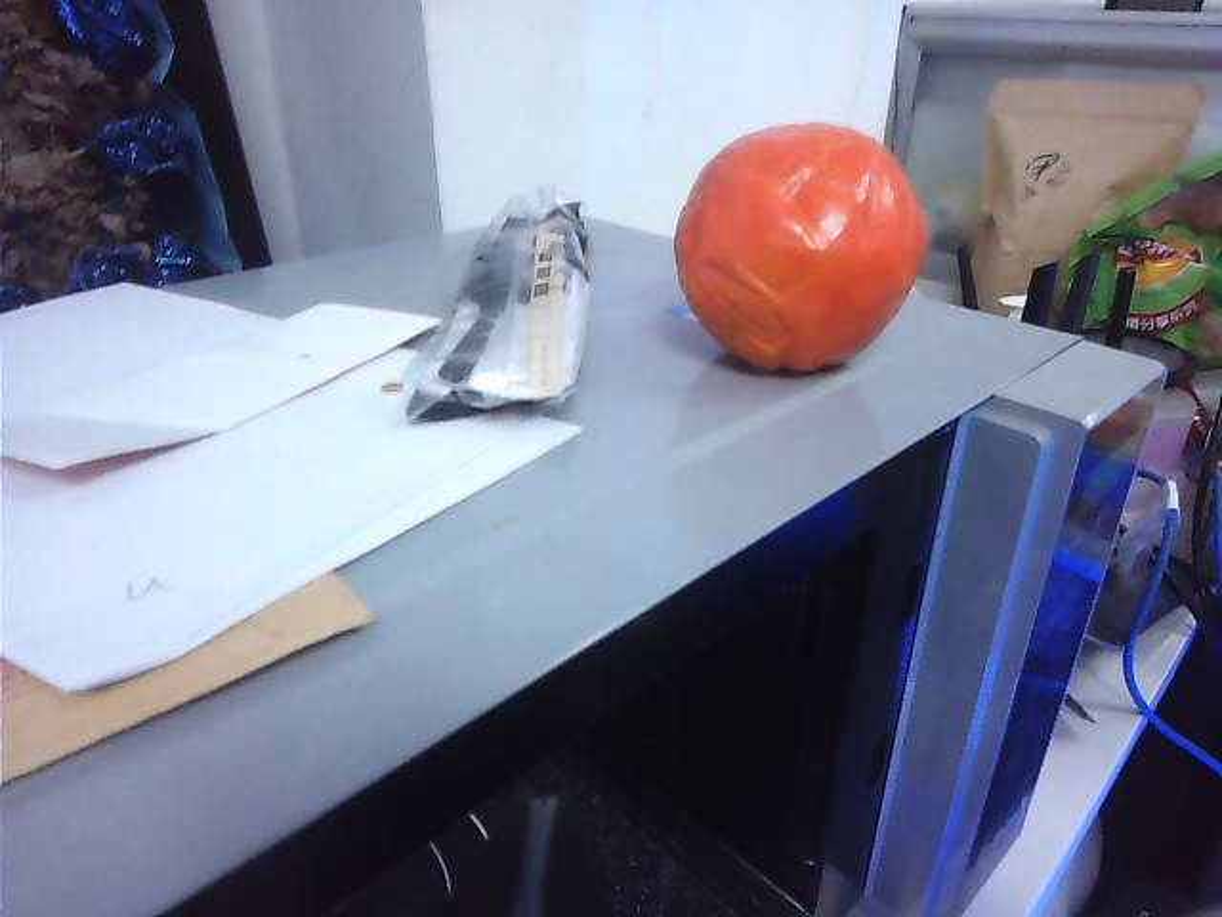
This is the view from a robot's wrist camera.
Prompt: If this photo were rotated 180 degrees, would the orange at pixel (x=804, y=245) end up left of centre?
Response: yes

Prompt: In a copy of this image mirrored left-to-right, is the orange at pixel (x=804, y=245) to the right or left of the shiny plastic packet at pixel (x=501, y=304)?
Response: left

